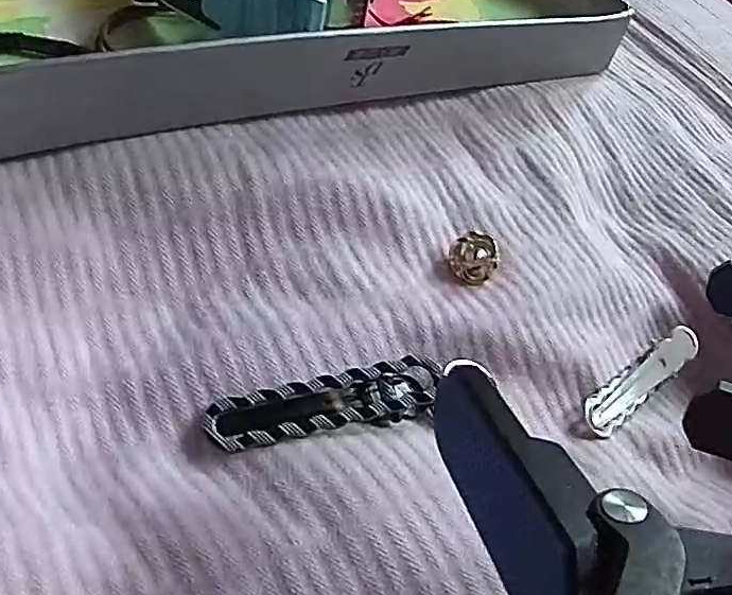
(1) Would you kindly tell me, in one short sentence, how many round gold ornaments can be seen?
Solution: There is one round gold ornament.
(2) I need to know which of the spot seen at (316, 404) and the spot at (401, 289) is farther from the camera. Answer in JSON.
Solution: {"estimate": "spot at (401, 289)"}
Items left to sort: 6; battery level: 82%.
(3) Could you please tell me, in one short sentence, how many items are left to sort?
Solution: There are 6 items left to sort.
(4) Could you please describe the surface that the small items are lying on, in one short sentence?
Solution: They are lying on a pale pink, ribbed fabric.
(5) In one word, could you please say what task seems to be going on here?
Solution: Tidying
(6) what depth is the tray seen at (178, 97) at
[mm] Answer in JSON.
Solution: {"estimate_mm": 157}
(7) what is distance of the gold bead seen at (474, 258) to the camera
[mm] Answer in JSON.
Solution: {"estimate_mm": 186}
